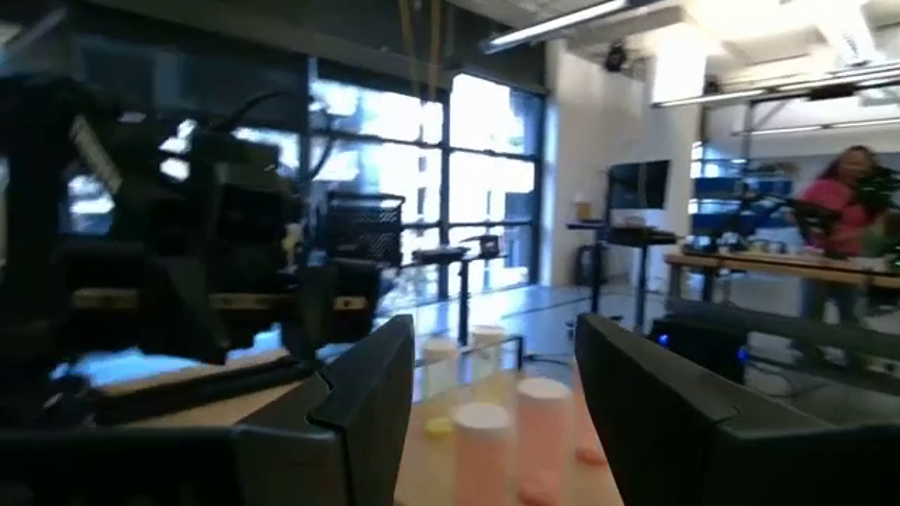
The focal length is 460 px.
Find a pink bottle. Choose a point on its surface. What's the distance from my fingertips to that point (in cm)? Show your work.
Where the fingertips would meet: pixel (503, 330), depth ≈ 10.9 cm
Pink bottle: pixel (483, 422), depth ≈ 20.1 cm
Ahead = object depth − fingertip depth = 20.1 − 10.9 = 9.2 cm
Right of the fingertips ≈ 0.0 cm
Down from the fingertips ≈ 5.7 cm
Total distance = √(ahead² + right² + down²) = √(9.2² + 0.0² + 5.7²) = 10.8 cm
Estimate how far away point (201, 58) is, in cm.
324.5
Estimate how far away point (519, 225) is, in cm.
520.5
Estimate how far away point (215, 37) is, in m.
3.282
